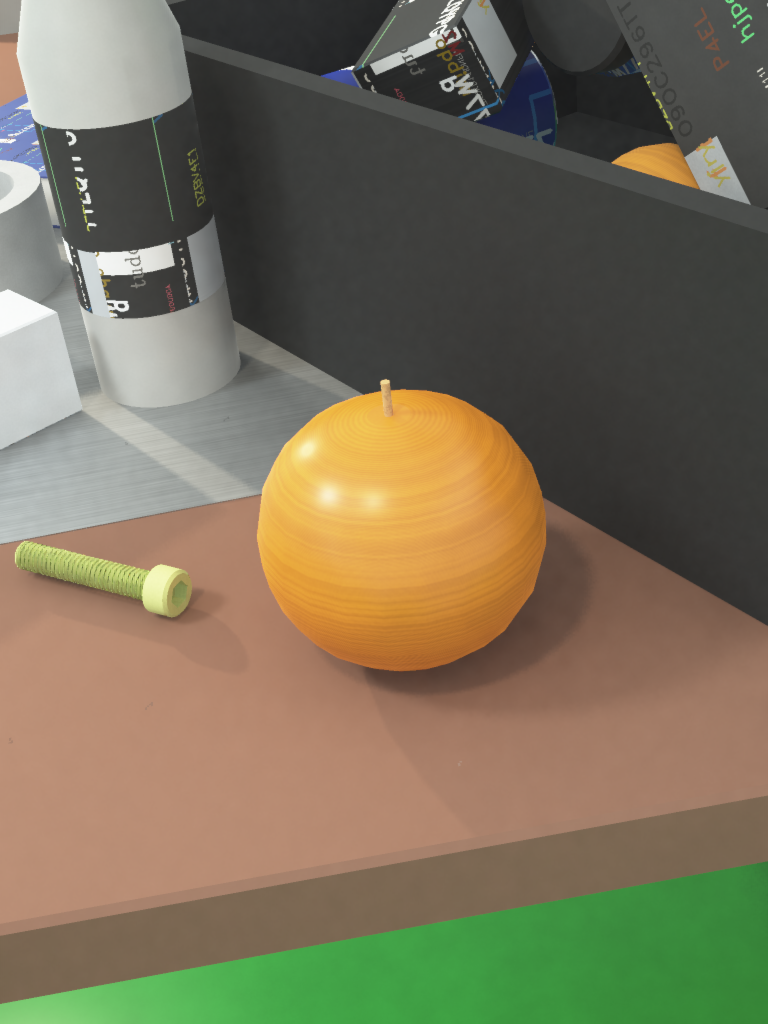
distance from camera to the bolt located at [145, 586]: 41.2 cm
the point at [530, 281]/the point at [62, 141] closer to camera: the point at [530, 281]
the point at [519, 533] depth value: 35.3 cm
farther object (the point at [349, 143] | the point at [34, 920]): the point at [349, 143]
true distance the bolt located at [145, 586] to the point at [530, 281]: 15.4 cm
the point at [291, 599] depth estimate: 36.0 cm
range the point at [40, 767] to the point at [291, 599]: 8.6 cm
